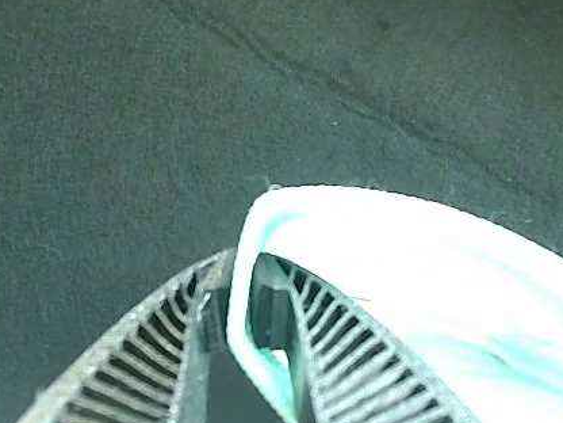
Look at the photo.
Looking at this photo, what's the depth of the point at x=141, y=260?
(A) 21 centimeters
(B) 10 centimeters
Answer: A
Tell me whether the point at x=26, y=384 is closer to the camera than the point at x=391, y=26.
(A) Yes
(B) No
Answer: A
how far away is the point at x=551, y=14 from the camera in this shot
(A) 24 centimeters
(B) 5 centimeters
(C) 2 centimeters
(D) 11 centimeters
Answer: A
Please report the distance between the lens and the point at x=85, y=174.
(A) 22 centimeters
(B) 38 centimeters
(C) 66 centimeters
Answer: A
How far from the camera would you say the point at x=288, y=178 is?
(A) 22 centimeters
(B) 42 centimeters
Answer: A
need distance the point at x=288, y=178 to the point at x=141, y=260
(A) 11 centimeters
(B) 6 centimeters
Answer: B
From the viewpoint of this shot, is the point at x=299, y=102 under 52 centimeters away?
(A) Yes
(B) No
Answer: A
